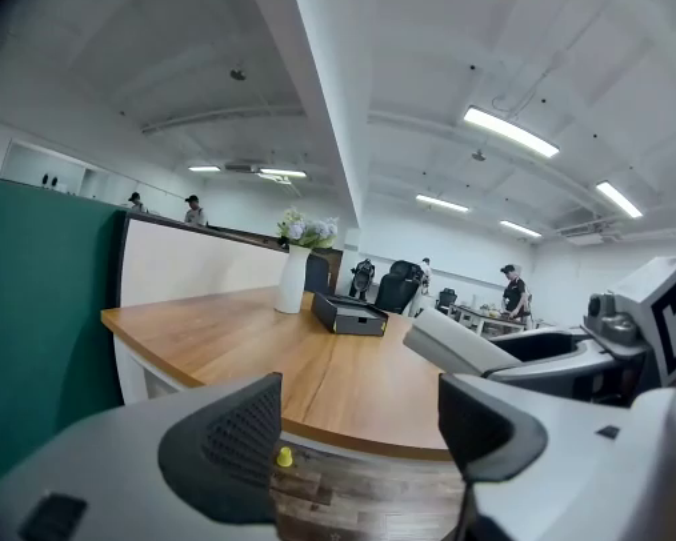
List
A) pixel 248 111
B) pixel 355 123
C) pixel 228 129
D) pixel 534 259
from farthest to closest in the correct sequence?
1. pixel 534 259
2. pixel 228 129
3. pixel 248 111
4. pixel 355 123

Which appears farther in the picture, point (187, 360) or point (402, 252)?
point (402, 252)

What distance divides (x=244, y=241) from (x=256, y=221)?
217.02 inches

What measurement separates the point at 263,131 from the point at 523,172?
17.275 feet

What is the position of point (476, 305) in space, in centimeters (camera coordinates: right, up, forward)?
(236.8, -59.8, 295.1)

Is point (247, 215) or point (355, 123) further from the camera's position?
point (247, 215)

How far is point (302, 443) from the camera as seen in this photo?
0.228 meters

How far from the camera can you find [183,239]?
0.511 m

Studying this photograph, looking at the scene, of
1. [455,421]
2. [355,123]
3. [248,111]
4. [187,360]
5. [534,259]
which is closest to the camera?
[455,421]

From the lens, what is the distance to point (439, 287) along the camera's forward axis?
503.3 centimetres

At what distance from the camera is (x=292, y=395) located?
0.903 feet

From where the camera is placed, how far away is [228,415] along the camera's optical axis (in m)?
0.067

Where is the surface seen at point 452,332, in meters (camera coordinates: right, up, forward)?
(0.097, -0.053, 0.150)

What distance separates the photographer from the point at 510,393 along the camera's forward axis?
59mm

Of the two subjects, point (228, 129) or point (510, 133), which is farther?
point (228, 129)

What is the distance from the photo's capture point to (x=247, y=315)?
576 millimetres

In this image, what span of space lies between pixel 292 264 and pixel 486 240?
236.61 inches

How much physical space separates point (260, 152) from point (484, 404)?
5.844 meters

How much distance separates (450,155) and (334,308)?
159.23 inches

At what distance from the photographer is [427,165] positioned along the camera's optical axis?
3748mm

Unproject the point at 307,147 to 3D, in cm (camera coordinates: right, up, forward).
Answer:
(-71.8, 271.8, 410.7)

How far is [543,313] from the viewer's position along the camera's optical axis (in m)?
3.790

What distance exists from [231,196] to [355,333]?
670.0 cm
